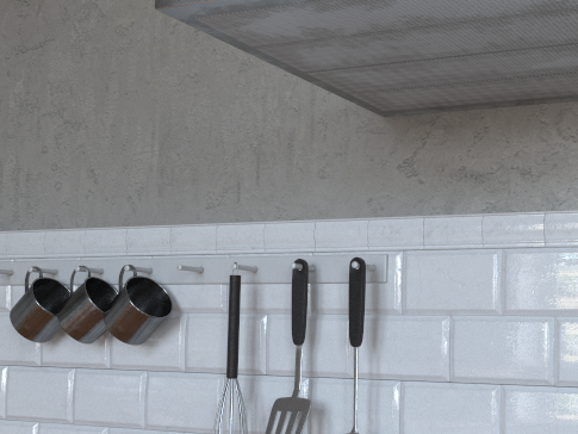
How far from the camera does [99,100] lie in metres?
2.39

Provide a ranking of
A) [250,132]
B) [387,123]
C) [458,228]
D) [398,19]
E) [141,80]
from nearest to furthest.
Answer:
[398,19]
[458,228]
[387,123]
[250,132]
[141,80]

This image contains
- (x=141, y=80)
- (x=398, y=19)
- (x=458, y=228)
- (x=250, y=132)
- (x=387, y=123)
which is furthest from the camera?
(x=141, y=80)

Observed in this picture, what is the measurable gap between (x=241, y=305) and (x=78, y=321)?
34cm

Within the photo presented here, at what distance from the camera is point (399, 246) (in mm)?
1936

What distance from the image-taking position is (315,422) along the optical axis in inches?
77.9

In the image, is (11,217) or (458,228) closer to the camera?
(458,228)

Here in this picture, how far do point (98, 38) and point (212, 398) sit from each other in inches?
34.1

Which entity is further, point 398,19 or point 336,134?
point 336,134

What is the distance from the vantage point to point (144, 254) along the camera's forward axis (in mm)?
2225

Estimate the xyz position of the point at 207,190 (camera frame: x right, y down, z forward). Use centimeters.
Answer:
(-17, -6, 221)

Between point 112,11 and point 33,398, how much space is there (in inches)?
34.3

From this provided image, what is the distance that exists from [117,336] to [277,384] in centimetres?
34

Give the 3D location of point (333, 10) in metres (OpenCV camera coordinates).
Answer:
(0.06, -0.27, 1.38)

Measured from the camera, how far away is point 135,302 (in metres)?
2.19

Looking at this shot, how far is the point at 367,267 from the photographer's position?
75.4 inches

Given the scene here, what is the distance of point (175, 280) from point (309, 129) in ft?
1.35

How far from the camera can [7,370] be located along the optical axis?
2.39m

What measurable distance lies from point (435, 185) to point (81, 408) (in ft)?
2.96

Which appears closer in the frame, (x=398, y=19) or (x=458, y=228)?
(x=398, y=19)

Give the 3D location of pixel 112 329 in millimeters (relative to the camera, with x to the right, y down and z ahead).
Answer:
(-347, 223, 2106)

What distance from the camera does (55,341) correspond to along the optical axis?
2315mm

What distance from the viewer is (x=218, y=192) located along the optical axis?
220 centimetres
